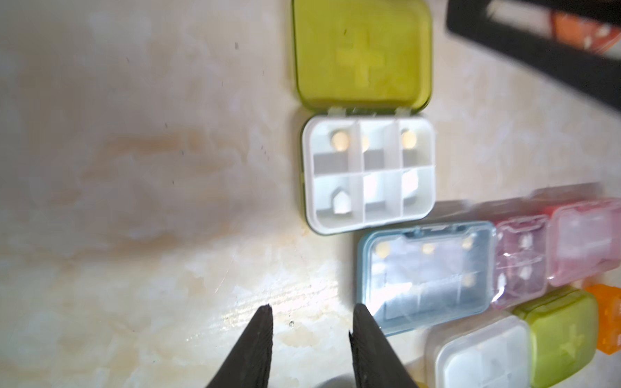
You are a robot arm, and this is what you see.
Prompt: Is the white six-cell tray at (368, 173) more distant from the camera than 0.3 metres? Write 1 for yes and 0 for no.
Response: 0

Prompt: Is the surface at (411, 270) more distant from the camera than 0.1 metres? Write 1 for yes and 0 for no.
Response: 1

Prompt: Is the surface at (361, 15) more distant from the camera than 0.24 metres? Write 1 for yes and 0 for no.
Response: 0

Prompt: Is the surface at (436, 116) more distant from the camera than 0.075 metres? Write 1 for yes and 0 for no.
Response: 1

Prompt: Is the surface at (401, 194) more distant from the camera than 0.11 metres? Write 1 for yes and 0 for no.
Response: 1

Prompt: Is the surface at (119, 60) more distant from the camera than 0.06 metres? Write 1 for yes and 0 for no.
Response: 1

